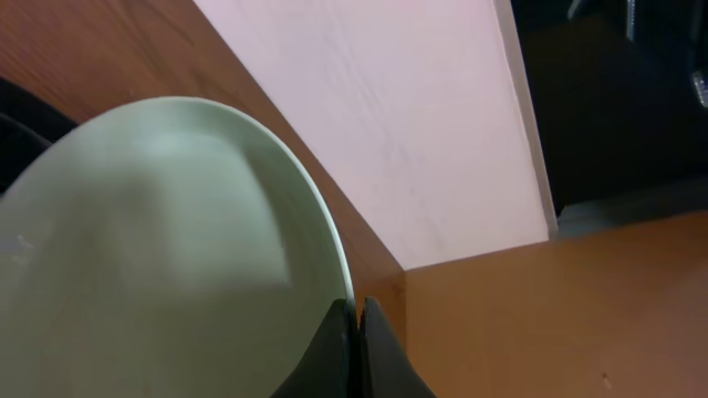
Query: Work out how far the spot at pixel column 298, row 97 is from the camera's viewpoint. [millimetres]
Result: Roughly 590mm from the viewpoint.
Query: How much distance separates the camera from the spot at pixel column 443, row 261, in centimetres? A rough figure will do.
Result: 93cm from the camera.
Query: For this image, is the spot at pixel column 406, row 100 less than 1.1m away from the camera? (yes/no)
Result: yes
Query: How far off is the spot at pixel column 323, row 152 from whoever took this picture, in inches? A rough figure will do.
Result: The spot at pixel column 323, row 152 sits about 26in away.
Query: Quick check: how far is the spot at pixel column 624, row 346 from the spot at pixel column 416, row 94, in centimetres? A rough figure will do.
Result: Around 59cm.
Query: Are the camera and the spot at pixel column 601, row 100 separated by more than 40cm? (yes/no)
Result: yes
